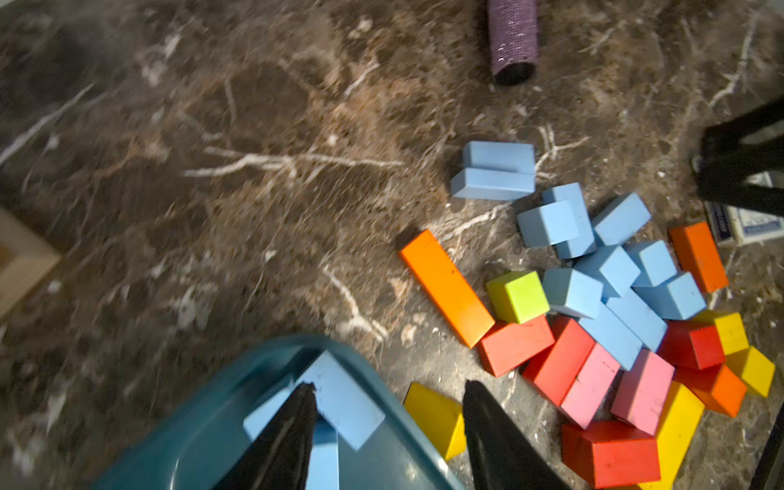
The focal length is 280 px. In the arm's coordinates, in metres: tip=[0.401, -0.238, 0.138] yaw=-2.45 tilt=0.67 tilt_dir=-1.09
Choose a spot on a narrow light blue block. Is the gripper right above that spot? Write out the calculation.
Narrow light blue block: pixel (624, 217)
Spot straight below the gripper: (360, 338)
Error right in the picture ≈ 0.242 m
Error up in the picture ≈ 0.094 m
Picture right, in the arm's axes = (cos(yaw), sin(yaw)) = (cos(-2.45), sin(-2.45)) = (-0.770, -0.638)
Picture up, in the arm's axes = (-sin(yaw), cos(yaw)) = (0.638, -0.770)
Move = error right · picture right + error up · picture up = 0.242 · (-0.770, -0.638) + 0.094 · (0.638, -0.770) = (-0.126, -0.227) m
Target = tip + move = (0.401, -0.238) + (-0.126, -0.227) = (0.275, -0.465) m
Length of the move = √((-0.126)² + (-0.227)²) = 0.260 m
Lined up (within 0.02 m)? 0.260 ≥ 0.02, so no
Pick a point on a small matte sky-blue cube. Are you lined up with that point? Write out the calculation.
Small matte sky-blue cube: pixel (548, 223)
Spot straight below the gripper: (360, 338)
Error right in the picture ≈ 0.149 m
Error up in the picture ≈ 0.082 m
Picture right, in the arm's axes = (cos(yaw), sin(yaw)) = (cos(-2.45), sin(-2.45)) = (-0.770, -0.638)
Picture up, in the arm's axes = (-sin(yaw), cos(yaw)) = (0.638, -0.770)
Move = error right · picture right + error up · picture up = 0.149 · (-0.770, -0.638) + 0.082 · (0.638, -0.770) = (-0.062, -0.158) m
Target = tip + move = (0.401, -0.238) + (-0.062, -0.158) = (0.339, -0.396) m
Length of the move = √((-0.062)² + (-0.158)²) = 0.170 m
Lined up (within 0.02 m)? 0.170 ≥ 0.02, so no
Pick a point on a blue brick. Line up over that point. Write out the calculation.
Blue brick: pixel (608, 264)
Spot straight below the gripper: (360, 338)
Error right in the picture ≈ 0.201 m
Error up in the picture ≈ 0.052 m
Picture right, in the arm's axes = (cos(yaw), sin(yaw)) = (cos(-2.45), sin(-2.45)) = (-0.770, -0.638)
Picture up, in the arm's axes = (-sin(yaw), cos(yaw)) = (0.638, -0.770)
Move = error right · picture right + error up · picture up = 0.201 · (-0.770, -0.638) + 0.052 · (0.638, -0.770) = (-0.122, -0.168) m
Target = tip + move = (0.401, -0.238) + (-0.122, -0.168) = (0.279, -0.406) m
Length of the move = √((-0.122)² + (-0.168)²) = 0.208 m
Lined up before the move (within 0.02 m)? 0.208 ≥ 0.02, so no
